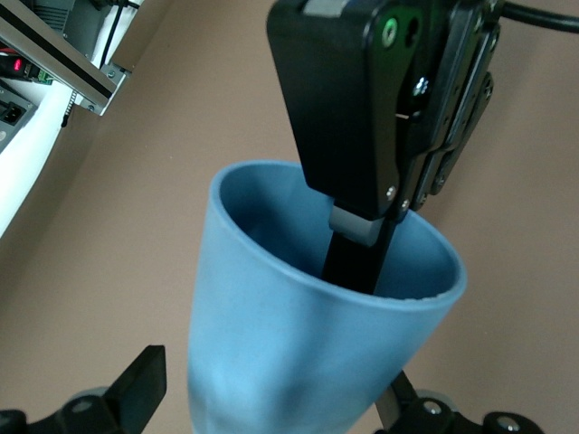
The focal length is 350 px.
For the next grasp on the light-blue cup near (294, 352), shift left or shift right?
right

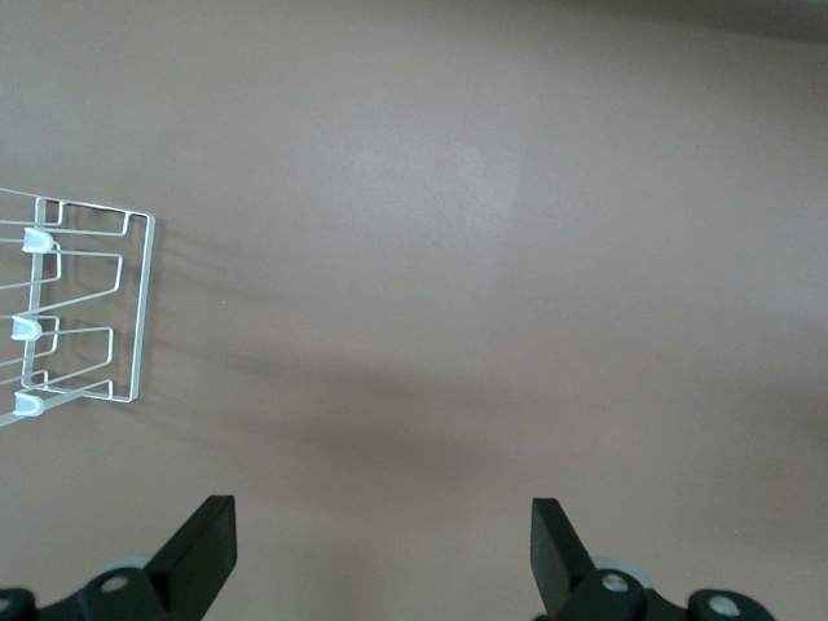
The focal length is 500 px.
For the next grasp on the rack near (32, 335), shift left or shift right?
left

